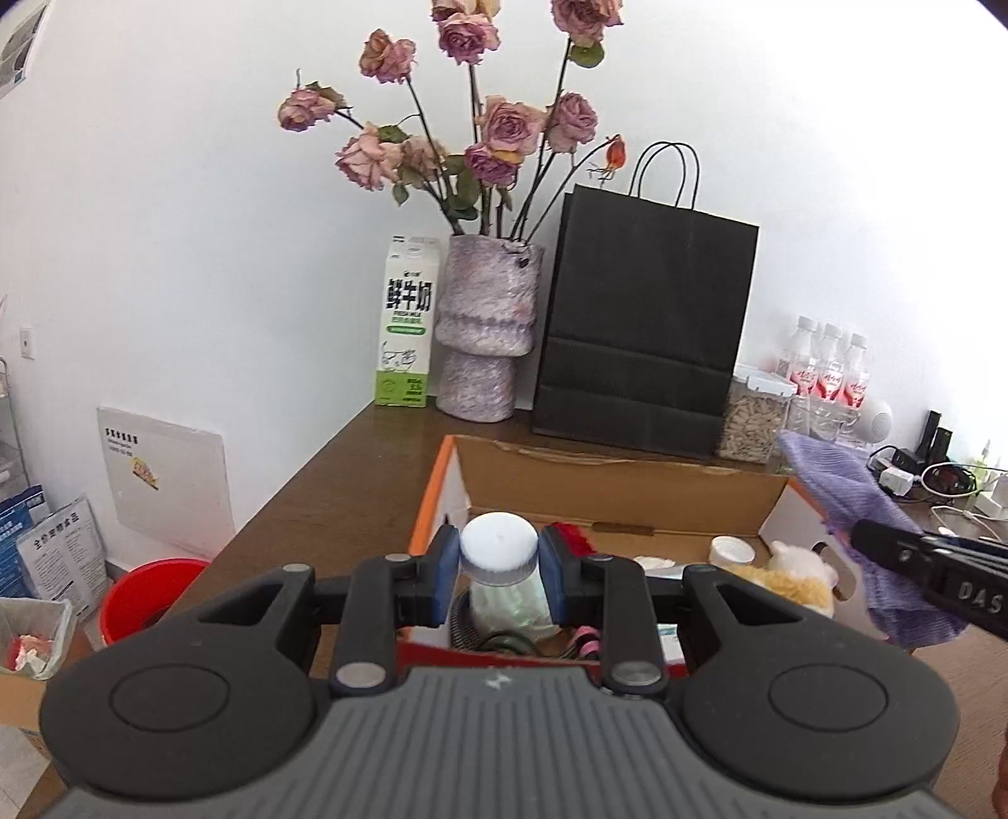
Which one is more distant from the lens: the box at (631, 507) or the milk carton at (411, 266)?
The milk carton, it's more distant.
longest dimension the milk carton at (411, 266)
It comes to about 23.2 cm.
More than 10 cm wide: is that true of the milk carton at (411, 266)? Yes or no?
no
